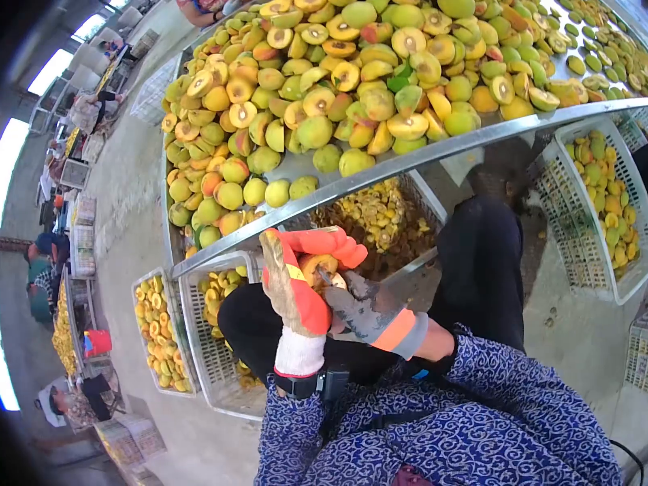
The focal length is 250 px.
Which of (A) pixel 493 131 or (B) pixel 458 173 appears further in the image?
(B) pixel 458 173

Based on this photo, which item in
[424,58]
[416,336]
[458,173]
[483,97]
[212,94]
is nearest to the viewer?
[416,336]

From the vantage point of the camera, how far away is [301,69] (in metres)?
0.40

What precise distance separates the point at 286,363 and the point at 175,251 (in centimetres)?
48.5

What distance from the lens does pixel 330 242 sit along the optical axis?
0.28 meters

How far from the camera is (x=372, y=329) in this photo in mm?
268

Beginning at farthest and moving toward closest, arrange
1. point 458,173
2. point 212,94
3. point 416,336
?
point 458,173 > point 212,94 > point 416,336

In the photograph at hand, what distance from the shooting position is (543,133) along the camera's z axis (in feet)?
1.95

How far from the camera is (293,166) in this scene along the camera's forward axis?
513mm

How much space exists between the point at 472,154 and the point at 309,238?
2.481 ft

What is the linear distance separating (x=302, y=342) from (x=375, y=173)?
275 millimetres

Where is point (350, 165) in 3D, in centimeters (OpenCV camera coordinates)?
(4.4, -13.5, 42.0)

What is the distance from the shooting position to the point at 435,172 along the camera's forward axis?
0.77 metres

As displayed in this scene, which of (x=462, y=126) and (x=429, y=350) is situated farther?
(x=462, y=126)

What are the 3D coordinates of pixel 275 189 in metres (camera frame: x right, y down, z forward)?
(-0.098, -0.106, 0.482)

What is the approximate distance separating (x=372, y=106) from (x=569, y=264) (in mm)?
804

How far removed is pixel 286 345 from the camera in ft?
0.93

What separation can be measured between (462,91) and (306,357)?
20.16 inches

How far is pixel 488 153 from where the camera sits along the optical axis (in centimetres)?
70.1

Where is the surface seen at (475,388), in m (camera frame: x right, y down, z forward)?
(0.207, 0.204, 0.257)

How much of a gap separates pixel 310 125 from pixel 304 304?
31.1cm

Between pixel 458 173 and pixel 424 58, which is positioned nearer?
pixel 424 58

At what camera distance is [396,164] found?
0.38 meters
